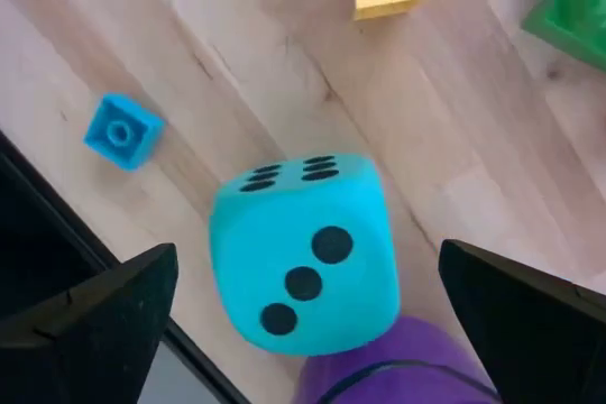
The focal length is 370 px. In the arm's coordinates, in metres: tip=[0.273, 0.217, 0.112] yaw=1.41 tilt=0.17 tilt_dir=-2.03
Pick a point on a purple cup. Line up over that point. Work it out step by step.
Purple cup: at (375, 365)
Spot straight below the gripper: (324, 217)
Error right in the picture ~ 0.025 m
Error up in the picture ~ -0.065 m
Picture right, in the arm's axes = (cos(yaw), sin(yaw)) = (cos(1.41), sin(1.41)) = (0.160, 0.987)
Picture up, in the arm's axes = (-sin(yaw), cos(yaw)) = (-0.987, 0.160)
Move = error right * picture right + error up * picture up = 0.025 * (0.160, 0.987) + (-0.065) * (-0.987, 0.160) = (0.068, 0.014) m
Goal = tip + move = (0.273, 0.217) + (0.068, 0.014) = (0.341, 0.231) m
Length of the move = sqrt(0.068**2 + 0.014**2) = 0.069 m
Already lined up (within 0.02 m)? 0.069 >= 0.02, so no
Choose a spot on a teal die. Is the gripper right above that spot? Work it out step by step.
Teal die: at (302, 226)
Spot straight below the gripper: (324, 217)
Error right in the picture ~ -0.009 m
Error up in the picture ~ -0.003 m
Picture right, in the arm's axes = (cos(yaw), sin(yaw)) = (cos(1.41), sin(1.41)) = (0.160, 0.987)
Picture up, in the arm's axes = (-sin(yaw), cos(yaw)) = (-0.987, 0.160)
Move = error right * picture right + error up * picture up = -0.009 * (0.160, 0.987) + (-0.003) * (-0.987, 0.160) = (0.002, -0.009) m
Goal = tip + move = (0.273, 0.217) + (0.002, -0.009) = (0.275, 0.208) m
Length of the move = sqrt(0.002**2 + (-0.009)**2) = 0.009 m
Lined up (within 0.02 m)? 0.009 < 0.02, so yes
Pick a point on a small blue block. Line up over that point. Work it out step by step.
Small blue block: at (121, 129)
Spot straight below the gripper: (324, 217)
Error right in the picture ~ -0.121 m
Error up in the picture ~ 0.026 m
Picture right, in the arm's axes = (cos(yaw), sin(yaw)) = (cos(1.41), sin(1.41)) = (0.160, 0.987)
Picture up, in the arm's axes = (-sin(yaw), cos(yaw)) = (-0.987, 0.160)
Move = error right * picture right + error up * picture up = -0.121 * (0.160, 0.987) + 0.026 * (-0.987, 0.160) = (-0.045, -0.115) m
Goal = tip + move = (0.273, 0.217) + (-0.045, -0.115) = (0.228, 0.102) m
Length of the move = sqrt((-0.045)**2 + (-0.115)**2) = 0.123 m
Already lined up (within 0.02 m)? 0.123 >= 0.02, so no
